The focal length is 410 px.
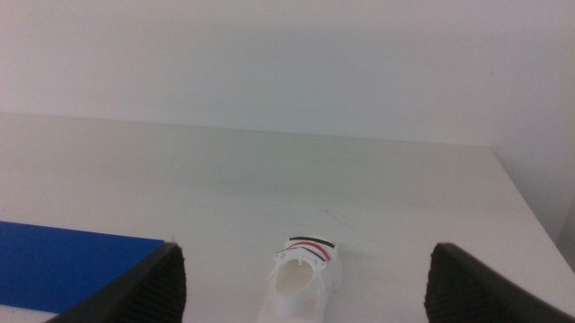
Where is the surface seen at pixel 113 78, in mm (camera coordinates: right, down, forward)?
(-273, -139, 664)

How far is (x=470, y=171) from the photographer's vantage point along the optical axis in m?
0.552

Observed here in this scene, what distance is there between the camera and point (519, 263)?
382 millimetres

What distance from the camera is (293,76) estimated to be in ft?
2.057

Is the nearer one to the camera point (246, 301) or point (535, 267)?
point (246, 301)

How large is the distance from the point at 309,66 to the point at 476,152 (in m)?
0.281

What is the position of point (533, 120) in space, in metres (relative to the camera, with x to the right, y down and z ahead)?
(0.372, -0.063, 0.602)

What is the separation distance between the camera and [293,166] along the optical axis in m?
0.572

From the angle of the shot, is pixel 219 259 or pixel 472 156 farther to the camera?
pixel 472 156

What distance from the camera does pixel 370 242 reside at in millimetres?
412

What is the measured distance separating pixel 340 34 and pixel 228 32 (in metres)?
0.166

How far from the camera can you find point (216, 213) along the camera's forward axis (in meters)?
0.464

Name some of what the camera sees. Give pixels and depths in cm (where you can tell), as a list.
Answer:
- shoe (301, 280)
- mat (73, 260): 38.7 cm

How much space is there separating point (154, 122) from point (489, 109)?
1.750 ft

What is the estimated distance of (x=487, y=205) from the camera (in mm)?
474

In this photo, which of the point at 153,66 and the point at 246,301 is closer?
the point at 246,301

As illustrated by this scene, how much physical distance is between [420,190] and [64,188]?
0.451 metres

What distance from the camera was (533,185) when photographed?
25.42 inches
